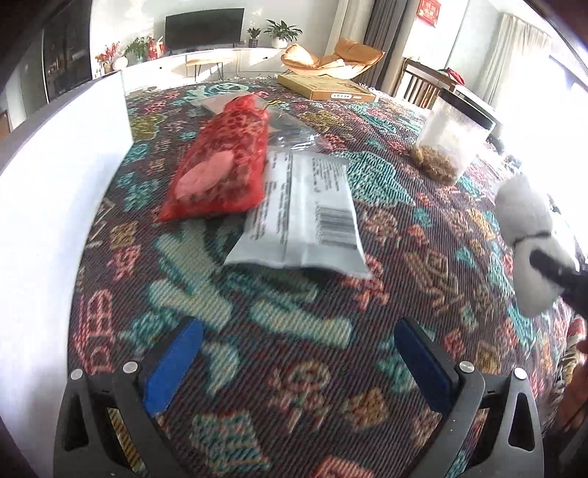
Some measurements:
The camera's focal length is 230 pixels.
[request] Depth of point (236, 189) from the viewer?
a) 0.200 meters
b) 0.126 meters
c) 0.050 meters
d) 0.080 meters
[reply] b
[request] In this picture, how far from the camera is point (136, 215)?
a) 0.052 meters
b) 0.087 meters
c) 0.145 meters
[reply] c
[request] Nearer to camera: point (206, 206), or point (437, 91)?
a) point (437, 91)
b) point (206, 206)
[reply] b
